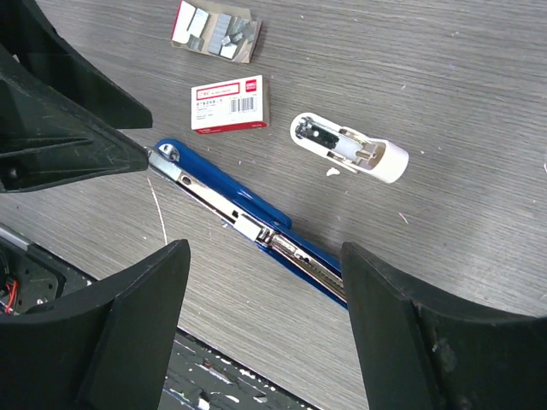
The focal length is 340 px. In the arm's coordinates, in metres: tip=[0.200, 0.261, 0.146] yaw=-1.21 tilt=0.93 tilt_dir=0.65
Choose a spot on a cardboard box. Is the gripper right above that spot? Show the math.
Cardboard box: pixel (208, 27)
Going straight down, the gripper lands at: (324, 231)
Offset right in the image ~ -0.103 m
Offset up in the image ~ 0.182 m
Image right, in the arm's axes = (cos(yaw), sin(yaw)) = (cos(-1.21), sin(-1.21)) = (0.353, -0.936)
Image up, in the arm's axes = (-sin(yaw), cos(yaw)) = (0.936, 0.353)
Move = offset right * image right + offset up * image up = -0.103 * (0.353, -0.936) + 0.182 * (0.936, 0.353) = (0.134, 0.161) m
Target = tip + move = (0.200, 0.261) + (0.134, 0.161) = (0.334, 0.422) m
Distance to move = sqrt(0.134**2 + 0.161**2) = 0.209 m
Lined up (within 0.02 m)? 0.209 >= 0.02, so no
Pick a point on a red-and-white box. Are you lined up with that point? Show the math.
Red-and-white box: pixel (228, 106)
Going straight down, the gripper lands at: (324, 231)
Offset right in the image ~ -0.077 m
Offset up in the image ~ 0.105 m
Image right, in the arm's axes = (cos(yaw), sin(yaw)) = (cos(-1.21), sin(-1.21)) = (0.353, -0.936)
Image up, in the arm's axes = (-sin(yaw), cos(yaw)) = (0.936, 0.353)
Move = offset right * image right + offset up * image up = -0.077 * (0.353, -0.936) + 0.105 * (0.936, 0.353) = (0.071, 0.109) m
Target = tip + move = (0.200, 0.261) + (0.071, 0.109) = (0.271, 0.370) m
Distance to move = sqrt(0.071**2 + 0.109**2) = 0.130 m
Lined up (within 0.02 m)? 0.130 >= 0.02, so no
